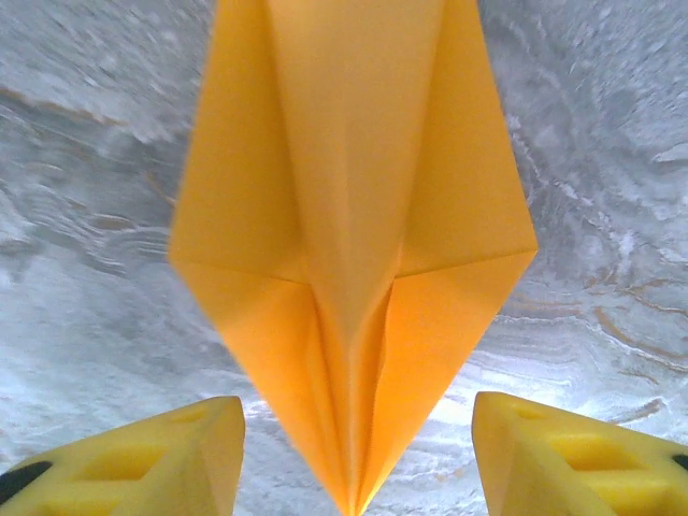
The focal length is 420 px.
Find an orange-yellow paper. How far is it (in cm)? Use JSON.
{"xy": [355, 239], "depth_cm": 12.1}
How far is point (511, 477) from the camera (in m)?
0.072
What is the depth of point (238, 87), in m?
0.119
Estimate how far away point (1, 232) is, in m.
0.153
